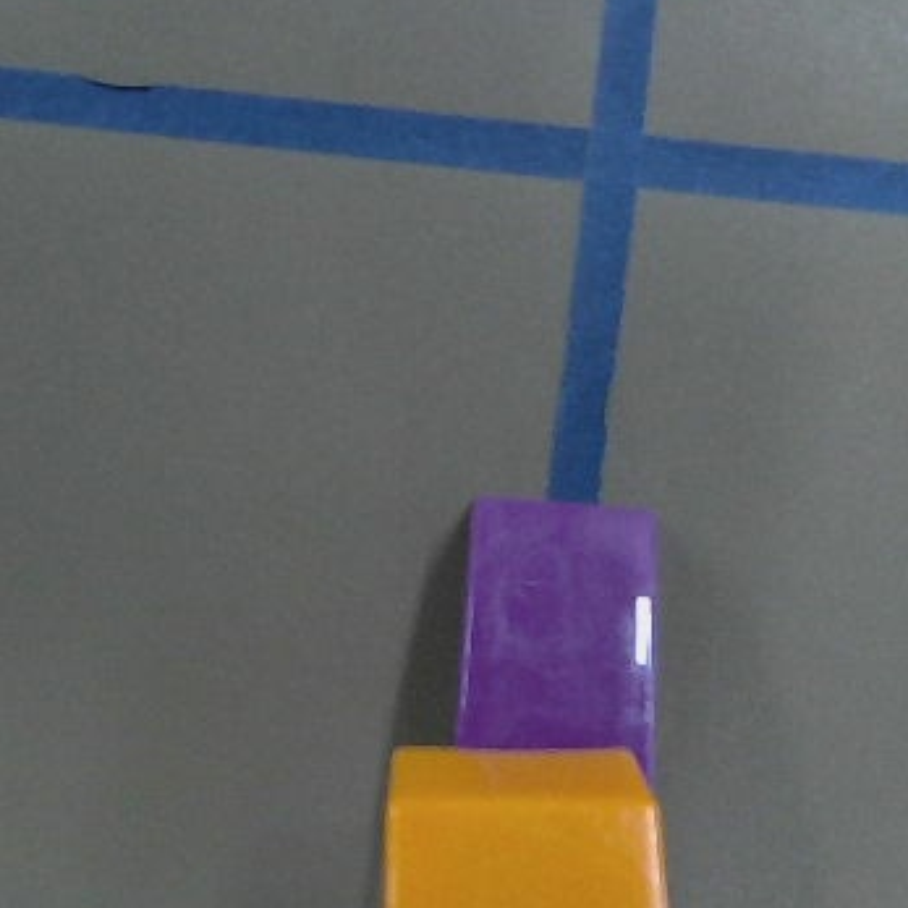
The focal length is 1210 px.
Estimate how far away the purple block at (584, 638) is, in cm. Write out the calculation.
Real size ≈ 3.1 cm
Edges: (463, 630), (656, 643)
Size in pixels = √((656 − 463)² + (643 − 630)²) = 193 px
Depth = focal length × real size / size in pixels = 1210 × 3.1 / 193 = 19.4 cm
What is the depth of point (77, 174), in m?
0.233
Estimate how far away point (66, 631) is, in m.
0.229
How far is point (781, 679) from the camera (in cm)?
22.1
